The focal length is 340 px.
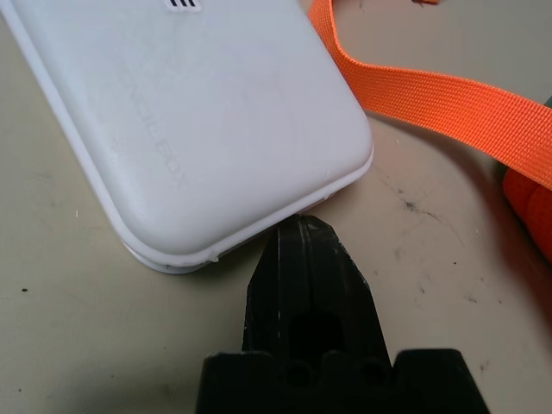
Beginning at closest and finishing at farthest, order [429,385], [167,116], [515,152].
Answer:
[429,385], [167,116], [515,152]

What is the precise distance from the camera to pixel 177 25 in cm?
10.0

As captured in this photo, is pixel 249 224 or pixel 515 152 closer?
pixel 249 224

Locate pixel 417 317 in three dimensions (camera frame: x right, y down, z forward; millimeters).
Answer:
(59, 44, 133)

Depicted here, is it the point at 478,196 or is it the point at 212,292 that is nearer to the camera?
the point at 212,292

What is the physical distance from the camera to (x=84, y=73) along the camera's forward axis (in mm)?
88

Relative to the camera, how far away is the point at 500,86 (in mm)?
197

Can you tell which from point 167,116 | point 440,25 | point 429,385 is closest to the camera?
point 429,385

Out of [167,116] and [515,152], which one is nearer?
[167,116]

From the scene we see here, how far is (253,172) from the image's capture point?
9.5cm

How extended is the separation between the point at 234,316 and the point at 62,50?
91 mm

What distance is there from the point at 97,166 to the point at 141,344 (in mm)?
53

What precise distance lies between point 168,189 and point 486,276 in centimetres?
14.4

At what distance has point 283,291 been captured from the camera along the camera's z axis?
0.269ft

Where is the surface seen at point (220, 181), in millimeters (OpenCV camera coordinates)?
(-13, -7, 91)

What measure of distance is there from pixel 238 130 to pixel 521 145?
11.9 centimetres

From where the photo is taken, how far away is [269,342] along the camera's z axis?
74 mm

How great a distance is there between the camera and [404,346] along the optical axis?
127 mm

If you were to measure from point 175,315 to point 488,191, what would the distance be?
0.517 ft

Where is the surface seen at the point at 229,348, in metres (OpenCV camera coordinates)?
(-0.012, 0.045, 0.106)

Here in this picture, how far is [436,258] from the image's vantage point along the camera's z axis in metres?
0.144

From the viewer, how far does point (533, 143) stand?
133mm

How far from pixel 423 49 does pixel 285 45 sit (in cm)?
11.1
